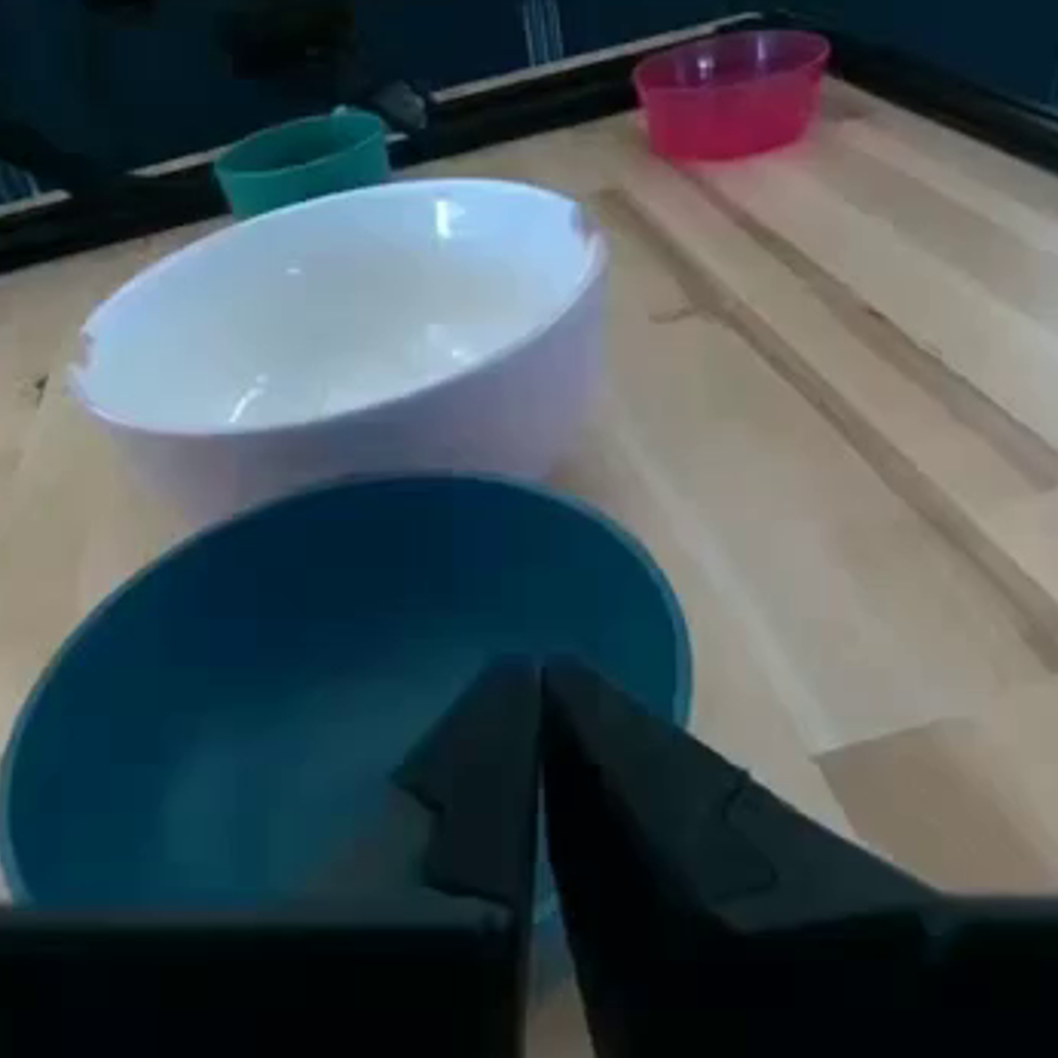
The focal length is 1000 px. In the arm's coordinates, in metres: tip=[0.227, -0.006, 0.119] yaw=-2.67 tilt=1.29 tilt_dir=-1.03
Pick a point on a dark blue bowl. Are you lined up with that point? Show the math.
Dark blue bowl: at (246, 686)
Where the gripper would land if lowered straight down: below the picture
Gap right in the picture ≈ -0.088 m
Gap up in the picture ≈ 0.113 m
Picture right, in the arm's axes = (cos(yaw), sin(yaw)) = (cos(-2.67), sin(-2.67)) = (-0.891, -0.454)
Picture up, in the arm's axes = (-sin(yaw), cos(yaw)) = (0.454, -0.891)
Move = gap right * picture right + gap up * picture up = -0.088 * (-0.891, -0.454) + 0.113 * (0.454, -0.891) = (0.130, -0.061) m
New position = tip + move = (0.227, -0.006) + (0.130, -0.061) = (0.357, -0.067) m
Distance to move = sqrt(0.130^2 + (-0.061)^2) = 0.144 m
Lined up (within 0.02 m)? 0.144 >= 0.02, so no
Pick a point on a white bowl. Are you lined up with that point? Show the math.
White bowl: at (362, 337)
Where the gripper would land if lowered straight down: below the picture
Gap right in the picture ≈ -0.068 m
Gap up in the picture ≈ 0.300 m
Picture right, in the arm's axes = (cos(yaw), sin(yaw)) = (cos(-2.67), sin(-2.67)) = (-0.891, -0.454)
Picture up, in the arm's axes = (-sin(yaw), cos(yaw)) = (0.454, -0.891)
Move = gap right * picture right + gap up * picture up = -0.068 * (-0.891, -0.454) + 0.300 * (0.454, -0.891) = (0.197, -0.236) m
New position = tip + move = (0.227, -0.006) + (0.197, -0.236) = (0.424, -0.242) m
Distance to move = sqrt(0.197^2 + (-0.236)^2) = 0.307 m
Lined up (within 0.02 m)? 0.307 >= 0.02, so no
